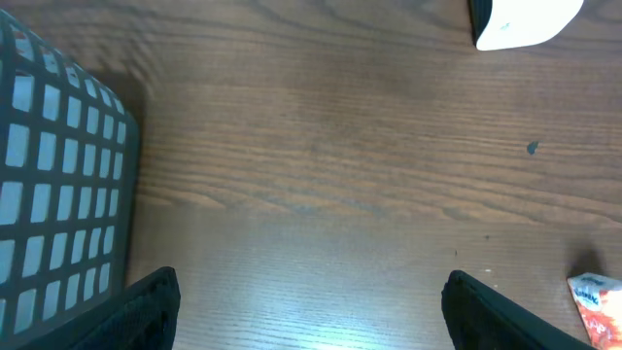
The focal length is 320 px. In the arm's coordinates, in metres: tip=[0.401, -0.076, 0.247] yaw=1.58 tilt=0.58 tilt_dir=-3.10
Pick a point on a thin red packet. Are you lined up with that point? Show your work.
Thin red packet: at (597, 290)
Spot straight below the gripper: (316, 233)
Gap right in the picture: about 0.266 m
Gap up in the picture: about -0.046 m
Picture right, in the arm's axes = (cos(yaw), sin(yaw)) = (cos(1.58), sin(1.58)) = (-0.009, 1.000)
Picture up, in the arm's axes = (-sin(yaw), cos(yaw)) = (-1.000, -0.009)
Move = gap right * picture right + gap up * picture up = 0.266 * (-0.009, 1.000) + (-0.046) * (-1.000, -0.009) = (0.044, 0.266) m
New position = tip + move = (0.401, -0.076) + (0.044, 0.266) = (0.445, 0.190) m
Length of the move = sqrt(0.044^2 + 0.266^2) = 0.270 m
Lined up (within 0.02 m)? 0.270 >= 0.02, so no
